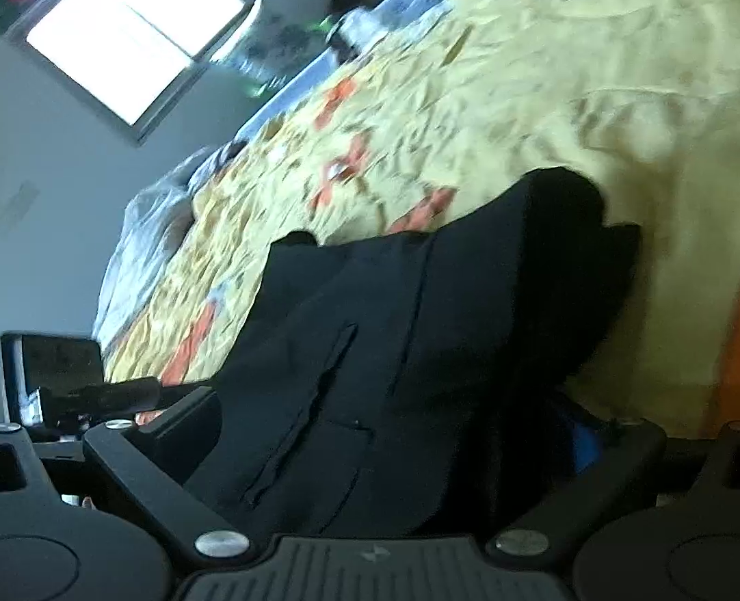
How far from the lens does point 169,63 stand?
7.586ft

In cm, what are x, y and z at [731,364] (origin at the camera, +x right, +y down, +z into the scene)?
(8.5, 1.6, 9.8)

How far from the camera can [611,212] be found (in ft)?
0.52

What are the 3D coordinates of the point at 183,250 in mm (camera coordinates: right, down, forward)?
(-388, -101, 1012)

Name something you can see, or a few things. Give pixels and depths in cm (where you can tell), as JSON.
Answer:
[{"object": "bedspread", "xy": [619, 41], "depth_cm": 21.4}, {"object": "window", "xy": [135, 20]}, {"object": "pants", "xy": [414, 336]}]

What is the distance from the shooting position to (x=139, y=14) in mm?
2222

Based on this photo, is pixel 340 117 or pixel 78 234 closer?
pixel 340 117

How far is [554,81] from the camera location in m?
0.25

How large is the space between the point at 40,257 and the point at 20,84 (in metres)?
0.88

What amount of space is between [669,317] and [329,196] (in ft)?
1.18

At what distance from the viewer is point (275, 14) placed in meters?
2.31

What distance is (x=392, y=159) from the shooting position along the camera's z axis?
38.1 cm

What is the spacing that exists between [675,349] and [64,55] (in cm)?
281.8

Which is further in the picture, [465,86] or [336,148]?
[336,148]

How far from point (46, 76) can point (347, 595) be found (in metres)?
2.73

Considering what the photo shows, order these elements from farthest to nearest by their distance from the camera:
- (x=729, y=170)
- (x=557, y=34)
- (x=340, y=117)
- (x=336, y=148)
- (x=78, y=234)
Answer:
(x=78, y=234)
(x=340, y=117)
(x=336, y=148)
(x=557, y=34)
(x=729, y=170)

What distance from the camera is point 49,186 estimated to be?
6.603 ft

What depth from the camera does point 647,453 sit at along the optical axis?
77 millimetres
